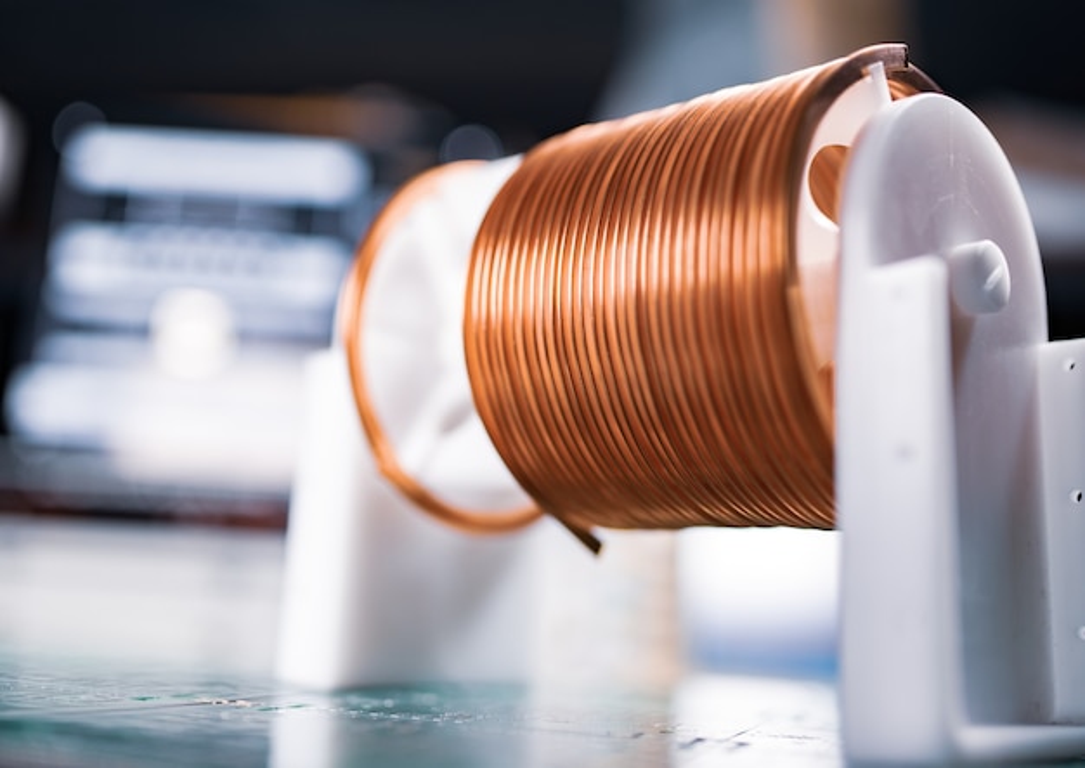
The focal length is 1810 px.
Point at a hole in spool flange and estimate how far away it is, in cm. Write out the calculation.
Position in the image: (827, 179)
Endpoints: (825, 217), (829, 144)
Size in the image = √((829 − 825)² + (217 − 144)²) = 73 px
Actual size ≈ 1.2 cm
Distance = focal length × actual size ÷ size in the image = 1810 × 1.2 ÷ 73 = 29.8 cm
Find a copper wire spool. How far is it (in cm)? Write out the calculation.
Position in the image: (661, 311)
Endpoints: (583, 534), (749, 87)
Size in the image = √((749 − 583)² + (534 − 87)²) = 477 px
Actual size ≈ 7.1 cm
Distance = focal length × actual size ÷ size in the image = 1810 × 7.1 ÷ 477 = 26.9 cm
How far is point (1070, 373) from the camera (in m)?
0.262
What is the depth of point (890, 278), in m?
0.235
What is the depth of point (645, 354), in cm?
26.6
